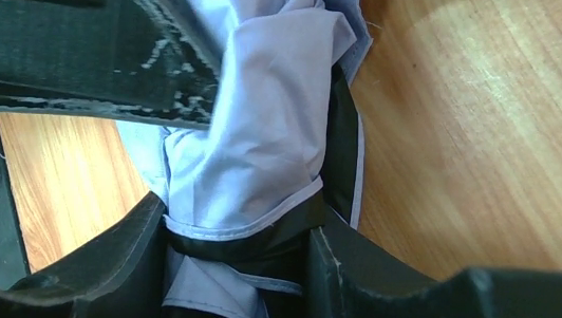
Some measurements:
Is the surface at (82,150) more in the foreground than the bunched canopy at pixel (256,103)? No.
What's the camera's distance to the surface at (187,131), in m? Approx. 0.101 m.
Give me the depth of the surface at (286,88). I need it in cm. Approx. 9.8 cm.
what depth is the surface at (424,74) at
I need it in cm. Approx. 11.9 cm.
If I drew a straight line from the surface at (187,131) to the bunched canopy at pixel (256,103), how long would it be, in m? Approx. 0.019 m.
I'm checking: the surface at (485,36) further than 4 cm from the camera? Yes.
